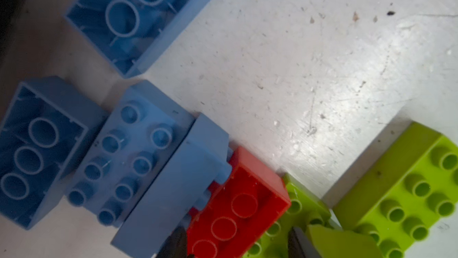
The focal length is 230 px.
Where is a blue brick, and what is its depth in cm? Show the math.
Position in the image: (51, 122)
Opposite edges: (0, 212), (71, 85)
Size in pixels = √((71 − 0)² + (212 − 85)²) = 145 px
Actual size ≈ 6.7 cm
Depth = focal length × actual size ÷ size in pixels = 230 × 6.7 ÷ 145 = 10.6 cm
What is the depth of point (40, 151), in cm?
10.4
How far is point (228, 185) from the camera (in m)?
0.110
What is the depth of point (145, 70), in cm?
10.6
